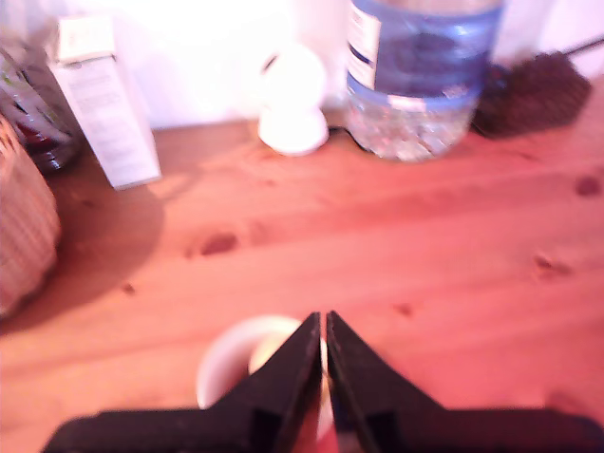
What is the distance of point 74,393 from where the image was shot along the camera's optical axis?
332 millimetres

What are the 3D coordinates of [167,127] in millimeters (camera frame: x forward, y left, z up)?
(555, 172, 127)

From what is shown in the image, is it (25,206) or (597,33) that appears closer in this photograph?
(25,206)

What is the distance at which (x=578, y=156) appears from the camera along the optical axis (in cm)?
50.7

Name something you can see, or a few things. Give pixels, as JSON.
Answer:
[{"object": "pale cream capsule", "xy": [267, 353]}]

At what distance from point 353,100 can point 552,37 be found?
29.2 cm

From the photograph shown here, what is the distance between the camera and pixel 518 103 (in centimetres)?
50.1

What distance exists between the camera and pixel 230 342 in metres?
0.279

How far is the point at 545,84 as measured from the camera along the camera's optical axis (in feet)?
1.648

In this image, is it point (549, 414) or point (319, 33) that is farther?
point (319, 33)

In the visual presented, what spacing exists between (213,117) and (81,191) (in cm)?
17.9

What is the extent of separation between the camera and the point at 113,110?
1.317 feet

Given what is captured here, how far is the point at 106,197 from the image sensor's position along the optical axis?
478 mm

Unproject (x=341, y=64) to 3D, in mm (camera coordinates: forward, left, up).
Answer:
(525, -48, 197)

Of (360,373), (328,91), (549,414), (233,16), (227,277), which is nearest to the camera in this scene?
(549,414)

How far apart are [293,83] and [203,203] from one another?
0.160m

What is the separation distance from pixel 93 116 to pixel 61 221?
0.127 metres

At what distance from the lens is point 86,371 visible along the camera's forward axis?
1.129 feet
